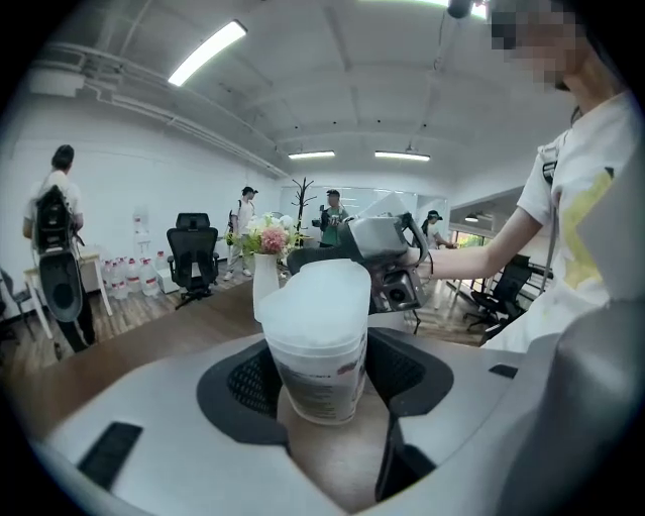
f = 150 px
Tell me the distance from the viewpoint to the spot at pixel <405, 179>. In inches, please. Close to 145.2 in.
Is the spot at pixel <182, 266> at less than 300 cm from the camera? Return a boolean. True
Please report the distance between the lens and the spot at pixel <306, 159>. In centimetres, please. It's about 439.6 cm away.
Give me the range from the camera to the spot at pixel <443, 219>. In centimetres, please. Approximately 351.3 cm.
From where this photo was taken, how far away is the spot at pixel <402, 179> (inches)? Around 146.4 in.
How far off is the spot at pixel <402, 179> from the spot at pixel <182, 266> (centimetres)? 498.8 cm or so.
